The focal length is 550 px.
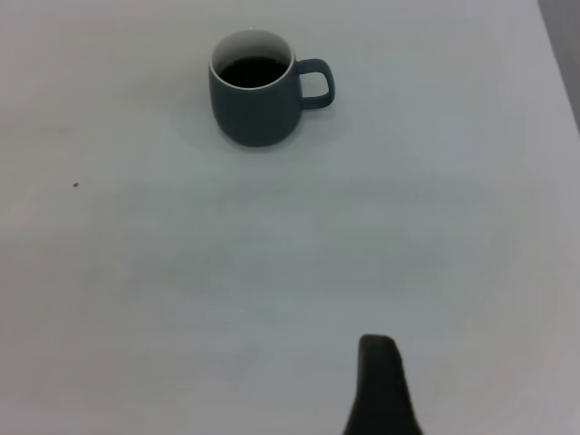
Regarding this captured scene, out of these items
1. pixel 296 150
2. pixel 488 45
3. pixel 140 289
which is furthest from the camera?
pixel 488 45

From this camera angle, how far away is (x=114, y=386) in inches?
18.15

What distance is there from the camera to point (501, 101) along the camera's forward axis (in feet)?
2.00

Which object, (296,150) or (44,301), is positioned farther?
(296,150)

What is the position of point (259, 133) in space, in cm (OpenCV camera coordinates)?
(-2.6, -9.0, 56.2)

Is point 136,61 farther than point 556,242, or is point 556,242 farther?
point 136,61

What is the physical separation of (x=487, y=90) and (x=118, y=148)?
40.7cm

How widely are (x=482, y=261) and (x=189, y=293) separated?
0.27 metres

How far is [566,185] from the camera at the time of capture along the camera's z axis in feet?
1.82

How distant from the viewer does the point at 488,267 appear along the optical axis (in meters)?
0.51

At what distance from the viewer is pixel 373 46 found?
0.65m

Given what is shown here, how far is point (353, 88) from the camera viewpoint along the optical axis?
0.62 m

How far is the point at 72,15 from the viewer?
0.68m

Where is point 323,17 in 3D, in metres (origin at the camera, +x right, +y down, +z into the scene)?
(0.048, -0.251, 0.679)

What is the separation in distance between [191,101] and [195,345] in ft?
0.91

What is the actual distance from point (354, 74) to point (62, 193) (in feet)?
1.12

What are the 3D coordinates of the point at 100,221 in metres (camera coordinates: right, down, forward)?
(-0.180, -0.001, 0.540)

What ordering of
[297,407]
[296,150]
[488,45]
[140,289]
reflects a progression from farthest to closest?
[488,45] > [296,150] > [140,289] > [297,407]

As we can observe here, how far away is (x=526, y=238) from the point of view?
0.53 metres

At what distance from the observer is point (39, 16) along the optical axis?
2.239ft

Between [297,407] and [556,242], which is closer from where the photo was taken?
[297,407]

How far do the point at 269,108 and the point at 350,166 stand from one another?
4.07 inches

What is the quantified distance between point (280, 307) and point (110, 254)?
170mm
